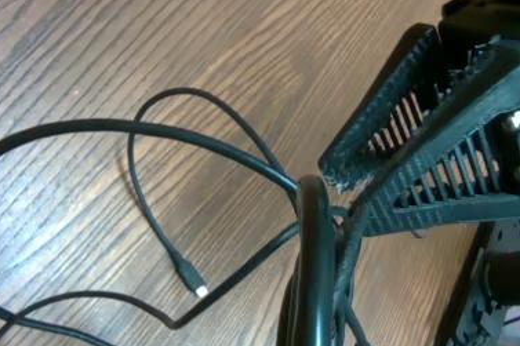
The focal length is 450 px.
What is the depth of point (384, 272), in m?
0.477
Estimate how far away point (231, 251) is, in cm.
38.0
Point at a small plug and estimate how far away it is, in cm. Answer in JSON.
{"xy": [188, 276], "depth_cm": 35.1}
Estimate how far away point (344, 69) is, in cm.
49.3
